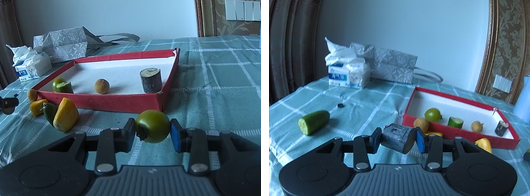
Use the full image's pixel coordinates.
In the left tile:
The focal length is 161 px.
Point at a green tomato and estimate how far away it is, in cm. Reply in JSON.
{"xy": [153, 126], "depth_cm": 12.4}
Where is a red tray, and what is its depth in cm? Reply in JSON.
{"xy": [106, 104], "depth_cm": 23.4}
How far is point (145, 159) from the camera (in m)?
0.16
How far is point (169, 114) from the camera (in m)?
0.22
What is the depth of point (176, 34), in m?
0.75
